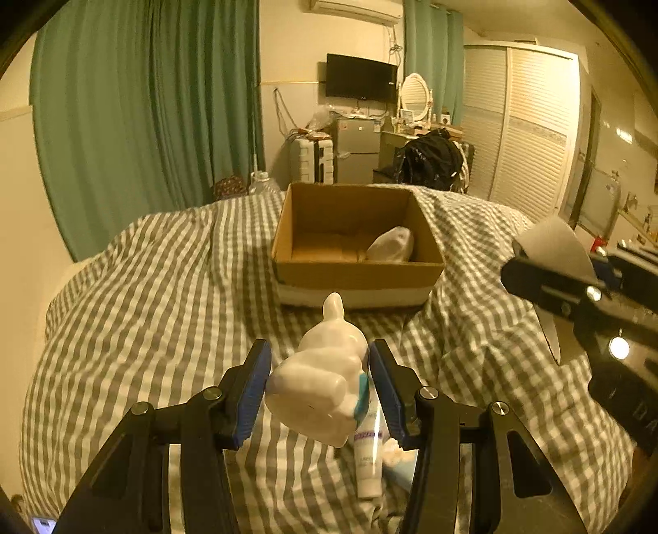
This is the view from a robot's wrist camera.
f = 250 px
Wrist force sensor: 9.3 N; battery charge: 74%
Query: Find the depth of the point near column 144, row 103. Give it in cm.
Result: 120.0
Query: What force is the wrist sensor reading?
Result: The wrist force sensor reads 9.3 N.
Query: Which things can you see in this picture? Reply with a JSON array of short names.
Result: ["open cardboard box", "white figurine", "white tube", "checked bedding", "green curtains", "wall-mounted screen", "air conditioner", "small fridge", "suitcase", "oval mirror", "black bag", "louvered closet doors", "black gripper"]
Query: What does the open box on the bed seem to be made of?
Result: It seems to be made of cardboard.
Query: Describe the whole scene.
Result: A black gripper reaches over a bed with checked bedding, with a white figurine between its jaws and an open box farther back on the bed. Behind the bed are green curtains, a wall-mounted screen, a small fridge, a suitcase and an oval mirror. A closet with louvered doors stands on the right.
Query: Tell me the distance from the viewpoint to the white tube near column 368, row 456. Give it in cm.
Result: 17.7
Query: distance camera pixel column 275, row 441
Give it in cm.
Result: 18.6
